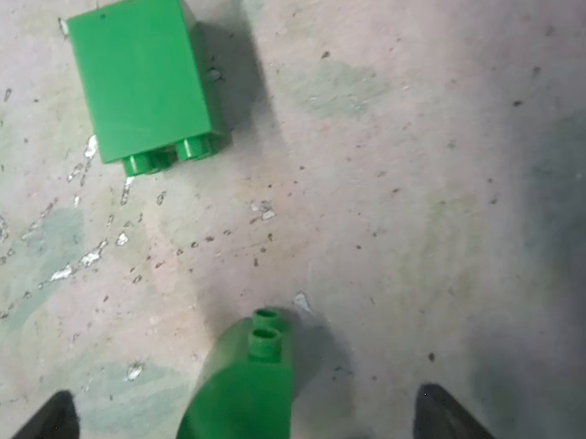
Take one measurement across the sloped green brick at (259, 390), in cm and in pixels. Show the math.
Physical size ≈ 2.5 cm
Edges: (198, 383), (293, 395)
Apparent size = sqrt((293 - 198)^2 + (395 - 383)^2) = 96 px
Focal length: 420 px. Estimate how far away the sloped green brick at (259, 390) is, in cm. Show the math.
Distance from the camera = focal length * physical size / apparent size = 420 * 2.5 / 96 = 10.9 cm
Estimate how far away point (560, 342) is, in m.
0.134
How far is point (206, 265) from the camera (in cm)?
14.4
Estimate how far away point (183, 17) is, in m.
0.112
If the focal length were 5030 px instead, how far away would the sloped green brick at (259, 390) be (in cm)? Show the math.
Distance from the camera = focal length * physical size / apparent size = 5030 * 2.5 / 96 = 131.0 cm
